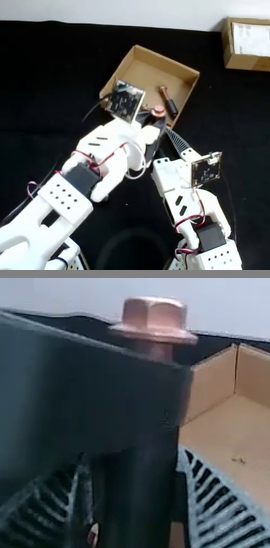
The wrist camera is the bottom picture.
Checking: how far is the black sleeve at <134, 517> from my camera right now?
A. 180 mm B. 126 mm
B
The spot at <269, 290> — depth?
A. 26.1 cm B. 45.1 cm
B
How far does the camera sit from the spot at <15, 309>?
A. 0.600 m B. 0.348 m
A
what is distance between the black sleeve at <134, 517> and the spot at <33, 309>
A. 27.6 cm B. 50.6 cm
B
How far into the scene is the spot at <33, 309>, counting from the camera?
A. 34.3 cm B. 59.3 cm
B
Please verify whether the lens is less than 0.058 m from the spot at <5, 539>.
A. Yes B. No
B
